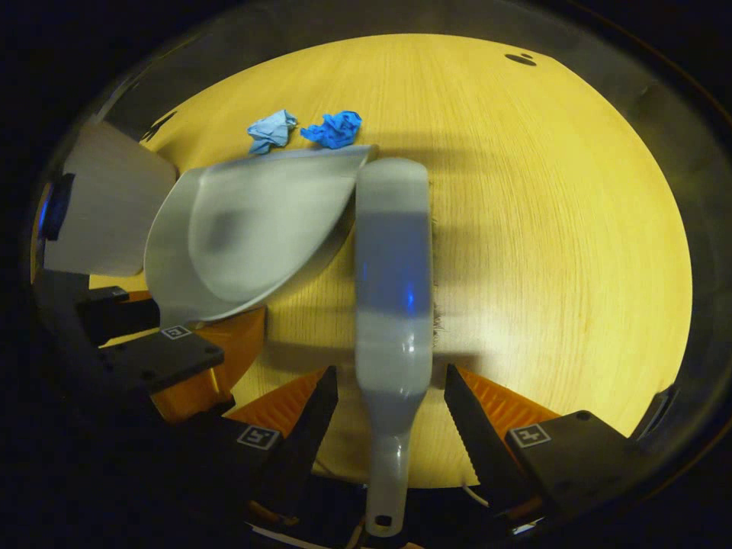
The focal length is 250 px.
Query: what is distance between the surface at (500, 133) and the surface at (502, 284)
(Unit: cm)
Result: about 15 cm
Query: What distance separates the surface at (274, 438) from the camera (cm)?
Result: about 6 cm
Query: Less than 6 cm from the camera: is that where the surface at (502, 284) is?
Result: no
